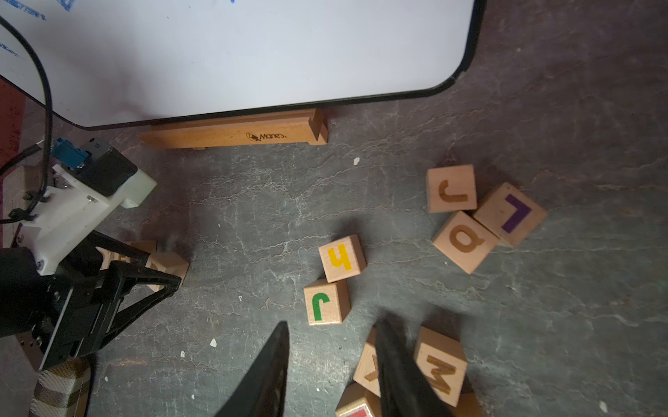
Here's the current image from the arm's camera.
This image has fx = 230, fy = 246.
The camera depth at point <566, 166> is 17 cm.
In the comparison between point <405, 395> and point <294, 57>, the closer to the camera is point <405, 395>.
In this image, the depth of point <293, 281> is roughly 23 cm.
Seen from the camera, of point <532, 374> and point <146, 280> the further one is point <146, 280>.
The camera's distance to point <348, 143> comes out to 22 cm.
